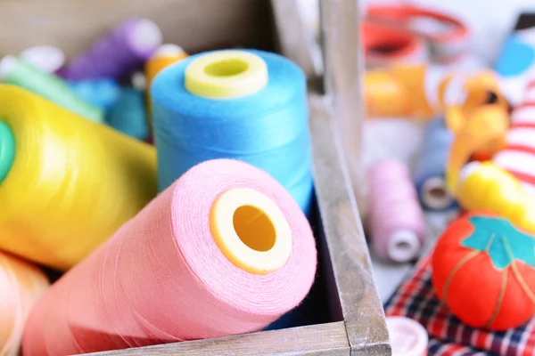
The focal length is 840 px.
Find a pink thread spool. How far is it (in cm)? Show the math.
Position in the image: (394, 213)
Edges: (386, 160), (402, 262)
Span in pixels = sqrt((402 - 386)^2 + (262 - 160)^2) = 103 px
True span ≈ 5.2 cm
Depth = focal length * true span / span in pixels = 840 * 5.2 / 103 = 42.4 cm
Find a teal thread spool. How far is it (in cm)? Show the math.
Position in the image: (129, 114)
Edges: (125, 88), (135, 137)
Span in pixels = sqrt((135 - 125)^2 + (137 - 88)^2) = 50 px
True span ≈ 2.5 cm
Depth = focal length * true span / span in pixels = 840 * 2.5 / 50 = 42.0 cm
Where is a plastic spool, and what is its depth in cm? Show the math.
Position in the image: (234, 116)
Edges: (151, 94), (309, 137)
Span in pixels = sqrt((309 - 151)^2 + (137 - 94)^2) = 164 px
True span ≈ 5.9 cm
Depth = focal length * true span / span in pixels = 840 * 5.9 / 164 = 30.2 cm
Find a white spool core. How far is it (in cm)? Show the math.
Position in the image: (45, 58)
Edges: (20, 53), (64, 61)
Span in pixels = sqrt((64 - 20)^2 + (61 - 53)^2) = 45 px
True span ≈ 2.2 cm
Depth = focal length * true span / span in pixels = 840 * 2.2 / 45 = 41.1 cm
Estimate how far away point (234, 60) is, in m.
0.309
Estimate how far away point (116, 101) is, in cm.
42.4
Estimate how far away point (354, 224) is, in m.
0.295
